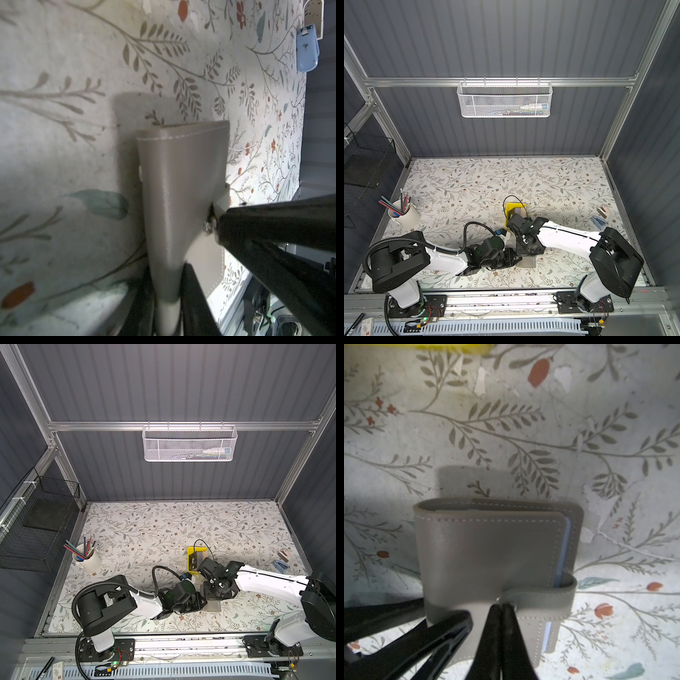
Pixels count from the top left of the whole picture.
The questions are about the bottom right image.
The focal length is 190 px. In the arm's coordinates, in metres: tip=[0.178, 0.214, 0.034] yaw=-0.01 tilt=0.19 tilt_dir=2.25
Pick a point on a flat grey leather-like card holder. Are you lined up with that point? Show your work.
Flat grey leather-like card holder: pixel (491, 553)
Where the gripper would land: (502, 603)
Gap right in the image ≈ -0.005 m
Gap up in the image ≈ 0.031 m
Image right, in the arm's axes = (cos(yaw), sin(yaw)) = (cos(-0.01), sin(-0.01)) = (1.000, -0.010)
Image up, in the arm's axes = (-sin(yaw), cos(yaw)) = (0.010, 1.000)
Move = gap right * image right + gap up * image up = -0.005 * (1.000, -0.010) + 0.031 * (0.010, 1.000) = (-0.005, 0.031) m
Goal = tip + move = (0.178, 0.214) + (-0.005, 0.031) = (0.173, 0.245) m
Distance to move = sqrt((-0.005)^2 + 0.031^2) = 0.031 m
Lined up (within 0.02 m)? 0.031 >= 0.02, so no
